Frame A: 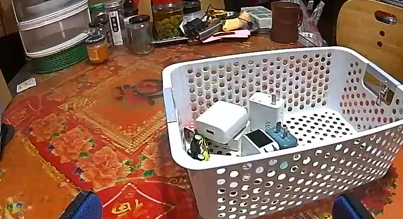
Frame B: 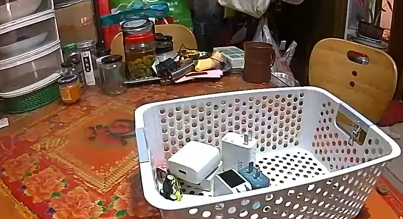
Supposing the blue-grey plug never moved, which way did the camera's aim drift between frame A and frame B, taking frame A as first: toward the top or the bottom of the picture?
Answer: the top
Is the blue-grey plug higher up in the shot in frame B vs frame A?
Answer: no
